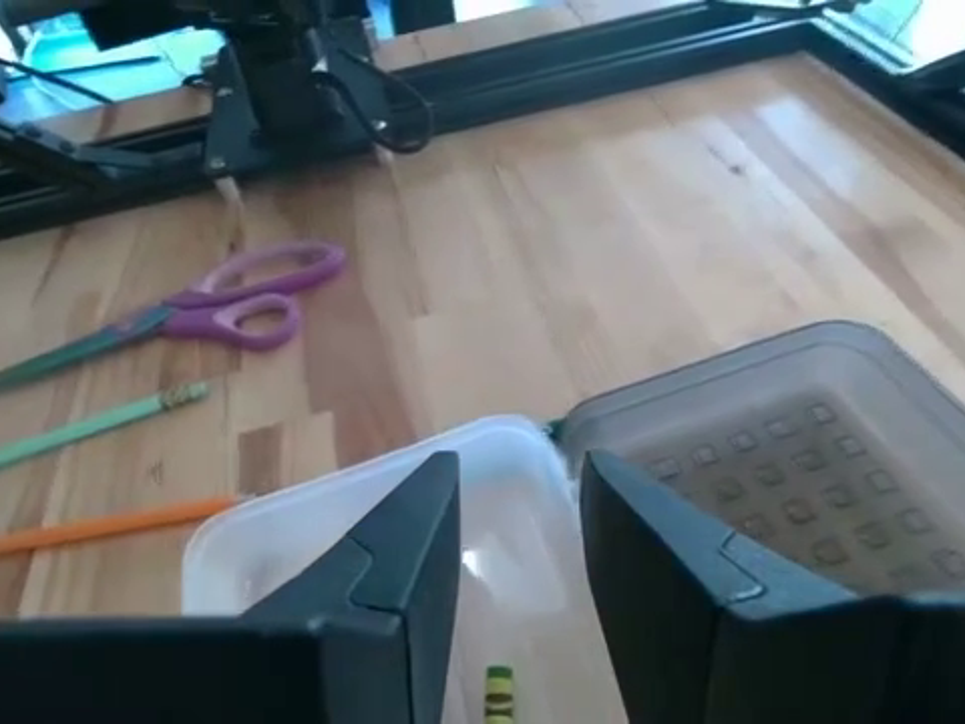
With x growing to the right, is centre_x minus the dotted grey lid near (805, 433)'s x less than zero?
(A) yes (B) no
(A) yes
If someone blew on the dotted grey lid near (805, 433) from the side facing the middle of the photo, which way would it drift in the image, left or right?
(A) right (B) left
(A) right
